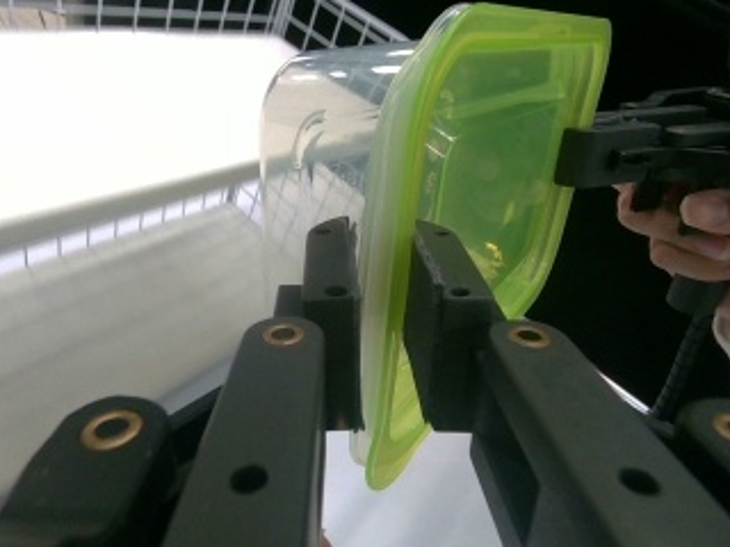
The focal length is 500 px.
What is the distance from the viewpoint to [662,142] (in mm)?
209

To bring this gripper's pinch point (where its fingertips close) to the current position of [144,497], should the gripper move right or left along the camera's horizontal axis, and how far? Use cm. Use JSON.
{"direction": "left", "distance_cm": 2.4}

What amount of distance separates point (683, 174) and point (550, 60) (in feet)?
0.24

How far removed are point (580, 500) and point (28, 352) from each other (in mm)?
378

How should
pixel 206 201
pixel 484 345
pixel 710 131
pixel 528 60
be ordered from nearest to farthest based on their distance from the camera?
pixel 484 345 < pixel 528 60 < pixel 710 131 < pixel 206 201

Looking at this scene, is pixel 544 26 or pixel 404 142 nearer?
pixel 404 142

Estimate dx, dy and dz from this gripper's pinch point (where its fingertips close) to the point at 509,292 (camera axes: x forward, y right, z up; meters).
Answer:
(0.116, 0.064, -0.013)

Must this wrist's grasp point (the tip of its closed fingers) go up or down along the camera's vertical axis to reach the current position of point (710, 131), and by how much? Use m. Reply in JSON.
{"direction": "up", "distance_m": 0.052}

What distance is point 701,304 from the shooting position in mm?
268

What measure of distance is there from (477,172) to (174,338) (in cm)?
28.6

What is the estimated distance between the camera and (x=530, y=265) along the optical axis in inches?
8.93

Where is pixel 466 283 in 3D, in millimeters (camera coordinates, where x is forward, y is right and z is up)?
(88, 18, -2)

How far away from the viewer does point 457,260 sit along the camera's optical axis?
3.80 inches

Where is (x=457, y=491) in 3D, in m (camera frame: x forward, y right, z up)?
(0.405, 0.075, -0.177)

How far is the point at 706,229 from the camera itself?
0.21 meters

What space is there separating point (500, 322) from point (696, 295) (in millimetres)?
240

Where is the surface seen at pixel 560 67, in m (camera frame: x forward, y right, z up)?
(0.188, 0.073, 0.078)

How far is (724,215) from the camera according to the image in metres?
0.21

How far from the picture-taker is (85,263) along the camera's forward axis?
40.3 cm

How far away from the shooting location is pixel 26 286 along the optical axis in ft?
1.20

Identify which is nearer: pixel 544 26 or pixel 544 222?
pixel 544 26

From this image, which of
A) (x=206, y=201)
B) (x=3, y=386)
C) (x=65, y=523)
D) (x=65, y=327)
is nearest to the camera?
(x=65, y=523)

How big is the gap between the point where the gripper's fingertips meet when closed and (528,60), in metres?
0.12

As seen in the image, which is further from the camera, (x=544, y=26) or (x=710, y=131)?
(x=710, y=131)

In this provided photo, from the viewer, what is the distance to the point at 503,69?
0.574ft

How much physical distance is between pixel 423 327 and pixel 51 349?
34.0cm
